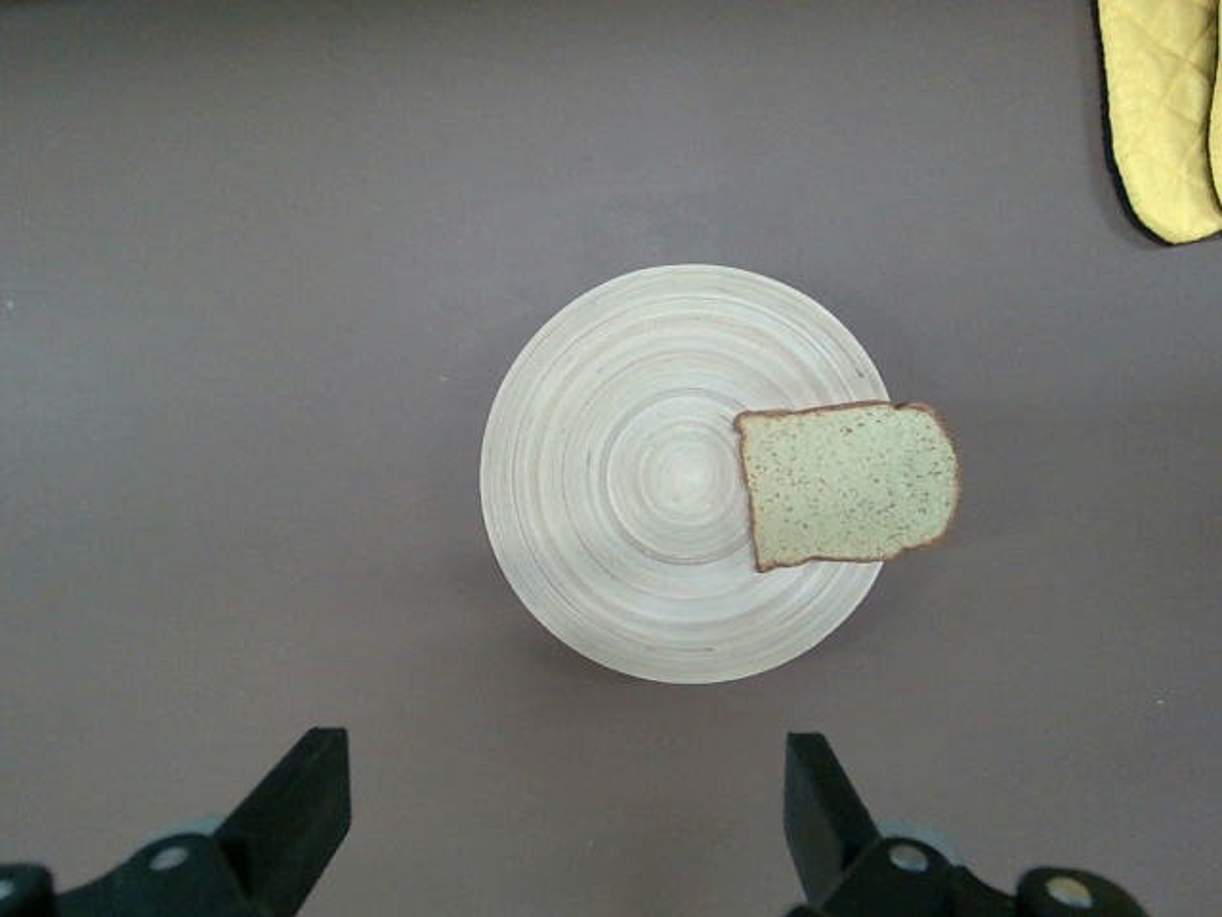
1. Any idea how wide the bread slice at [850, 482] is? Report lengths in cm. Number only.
13.7
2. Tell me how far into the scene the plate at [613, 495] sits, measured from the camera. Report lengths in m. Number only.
0.551
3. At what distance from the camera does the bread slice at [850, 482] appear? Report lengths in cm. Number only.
50.1
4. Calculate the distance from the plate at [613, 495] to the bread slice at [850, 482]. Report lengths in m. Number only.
0.168
